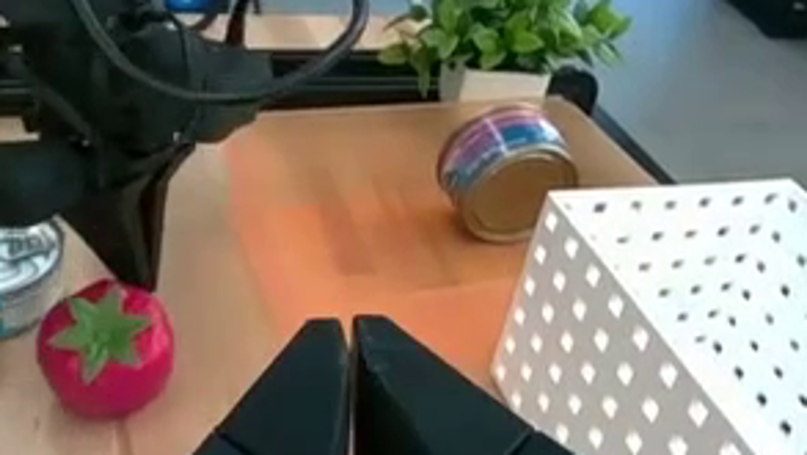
In this image, is the red tomato located at (103, 329) narrower than 30 millimetres?
=> No.
